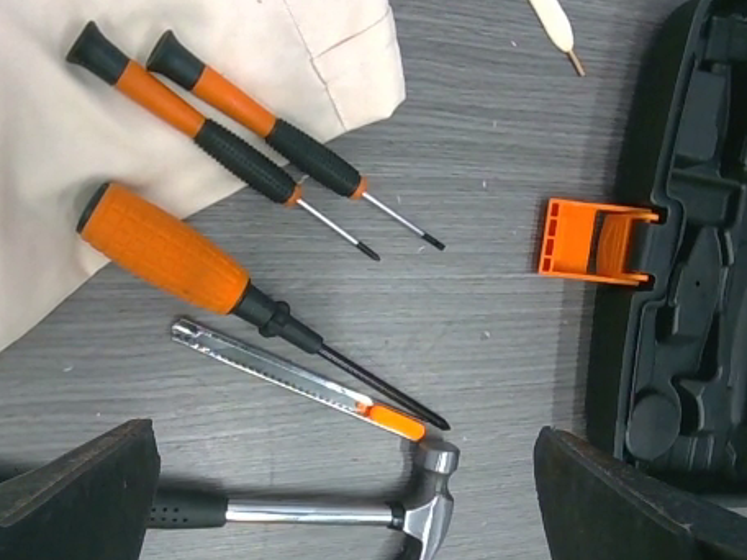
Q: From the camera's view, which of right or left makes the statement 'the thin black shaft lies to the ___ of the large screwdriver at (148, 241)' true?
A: Right.
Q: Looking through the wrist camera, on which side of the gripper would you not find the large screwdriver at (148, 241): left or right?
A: Right.
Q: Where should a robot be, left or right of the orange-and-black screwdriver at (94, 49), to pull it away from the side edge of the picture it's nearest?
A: Right.
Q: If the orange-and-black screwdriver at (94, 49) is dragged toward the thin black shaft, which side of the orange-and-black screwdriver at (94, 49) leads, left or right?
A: Right.
